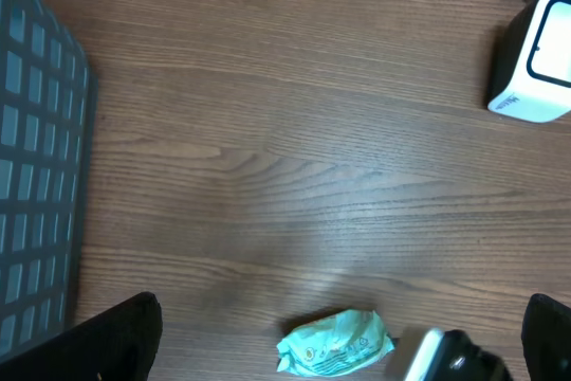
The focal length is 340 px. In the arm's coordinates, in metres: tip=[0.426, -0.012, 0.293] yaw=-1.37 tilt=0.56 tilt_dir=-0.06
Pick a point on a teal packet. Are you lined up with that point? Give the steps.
Teal packet: pixel (333, 345)
Going straight down, the gripper lands at: (293, 243)
Offset right in the image ≈ 0.040 m
Offset up in the image ≈ -0.102 m
Image right, in the arm's axes = (cos(yaw), sin(yaw)) = (cos(-1.37), sin(-1.37)) = (0.199, -0.980)
Image up, in the arm's axes = (-sin(yaw), cos(yaw)) = (0.980, 0.199)
Move = offset right × image right + offset up × image up = 0.040 × (0.199, -0.980) + (-0.102) × (0.980, 0.199) = (-0.092, -0.059) m
Target = tip + move = (0.426, -0.012) + (-0.092, -0.059) = (0.334, -0.071) m
Distance to move = √((-0.092)² + (-0.059)²) = 0.109 m
Lined up (within 0.02 m)? 0.109 ≥ 0.02, so no
